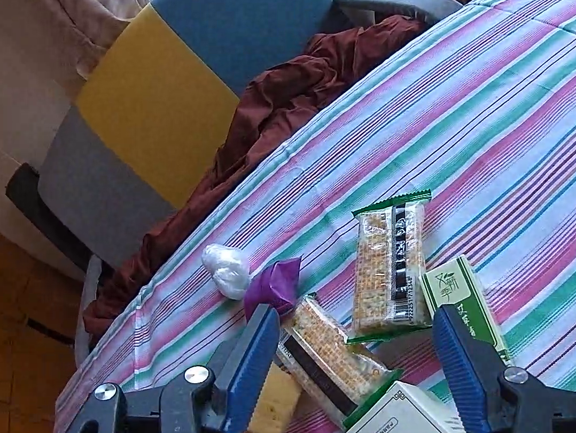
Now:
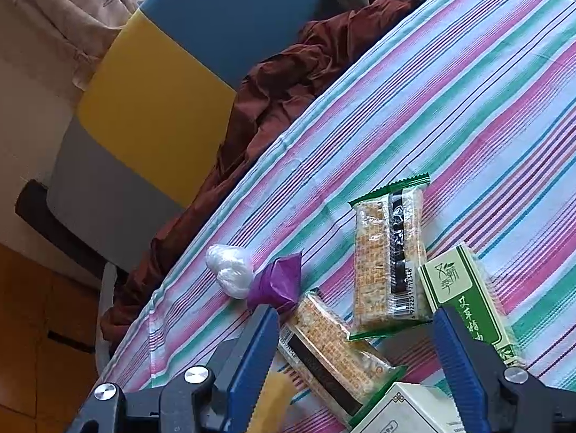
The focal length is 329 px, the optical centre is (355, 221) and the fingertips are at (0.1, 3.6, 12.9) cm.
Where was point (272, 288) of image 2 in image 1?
[272, 290]
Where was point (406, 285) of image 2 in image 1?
[406, 293]
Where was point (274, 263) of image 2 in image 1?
[274, 266]
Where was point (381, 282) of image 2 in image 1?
[381, 288]
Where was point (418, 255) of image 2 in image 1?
[419, 265]
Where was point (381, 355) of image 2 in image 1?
[377, 359]
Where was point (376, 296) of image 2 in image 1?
[376, 302]
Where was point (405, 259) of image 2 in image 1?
[406, 268]
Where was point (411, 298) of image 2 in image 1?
[410, 305]
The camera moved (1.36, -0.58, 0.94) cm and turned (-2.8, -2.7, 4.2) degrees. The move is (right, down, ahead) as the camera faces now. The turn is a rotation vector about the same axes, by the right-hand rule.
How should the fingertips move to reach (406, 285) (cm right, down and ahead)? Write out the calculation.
Same point in image 1: (406, 293)
Lens distortion: small
Corrected for the turn = (406, 293) rotated by (2.8, 2.7, -4.2) degrees = (426, 272)
Parallax in x = 426 - 406 = 20 px
Pixels from centre = 426 - 355 = 71 px
Depth = (focal length * move right - pixels from centre * move ahead) / parallax = (329 * 1.36 - 71 * 0.94) / 20 = (447.44 - 66.74) / 20 = 380.7 / 20 = 19.0 cm
Right of the camera = (x - centre x) * depth / focal length = (406 - 355) * 19.0 / 329 = 2.9 cm
Down from the camera = (y - centre y) * depth / focal length = (285 - 221) * 19.0 / 329 = 3.7 cm
Offset = (right, down, depth) - fingertips = (2.9, 3.7, 19.0) - (0.1, 3.6, 12.9) = (2.8, 0.1, 6.1) cm
Would the fingertips close on that exact spot? no
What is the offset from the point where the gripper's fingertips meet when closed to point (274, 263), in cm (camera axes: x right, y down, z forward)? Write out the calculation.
Same point in image 1: (274, 266)
Lens distortion: small
Corrected for the turn = (274, 266) rotated by (2.8, 2.7, -4.2) degrees = (294, 254)
Parallax in x = 294 - 274 = 20 px
Pixels from centre = 294 - 355 = -61 px
Depth = (focal length * move right - pixels from centre * move ahead) / parallax = (329 * 1.36 - (-61) * 0.94) / 20 = (447.44 - (-57.34)) / 20 = 504.78 / 20 = 25.2 cm
Right of the camera = (x - centre x) * depth / focal length = (274 - 355) * 25.2 / 329 = -6.2 cm
Down from the camera = (y - centre y) * depth / focal length = (263 - 221) * 25.2 / 329 = 3.2 cm
Offset = (right, down, depth) - fingertips = (-6.2, 3.2, 25.2) - (0.1, 3.6, 12.9) = (-6.3, -0.4, 12.3) cm
Would the fingertips close on that exact spot? no
